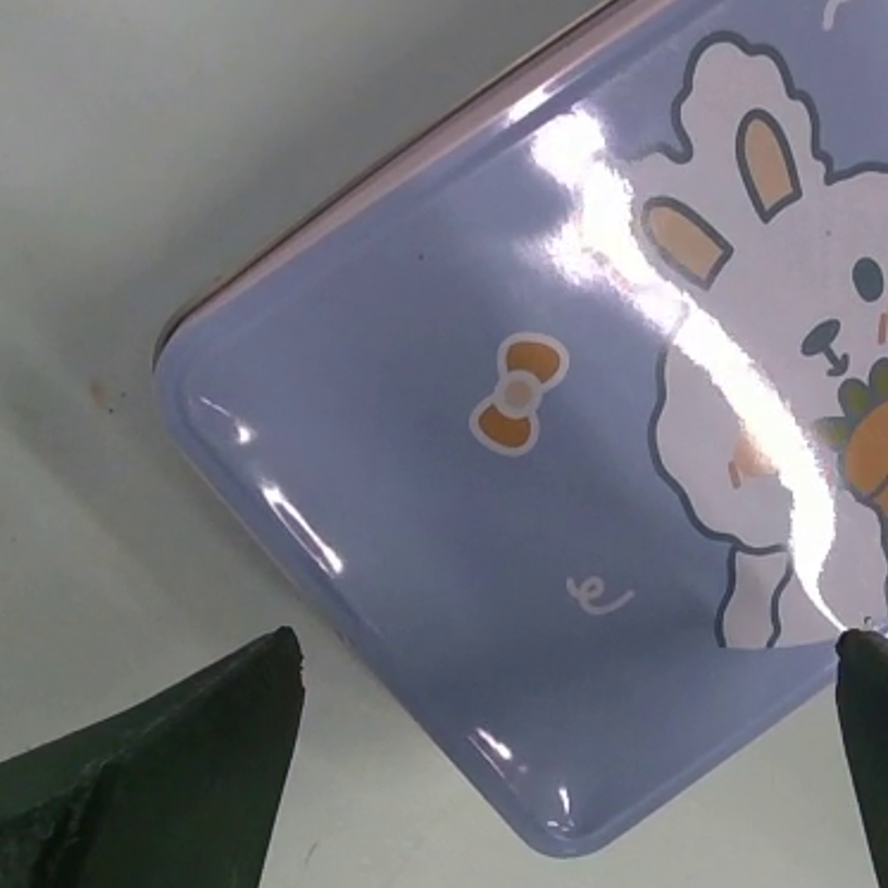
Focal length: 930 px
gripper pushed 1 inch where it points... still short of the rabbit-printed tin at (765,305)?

Yep.

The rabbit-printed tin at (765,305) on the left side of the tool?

Nope.

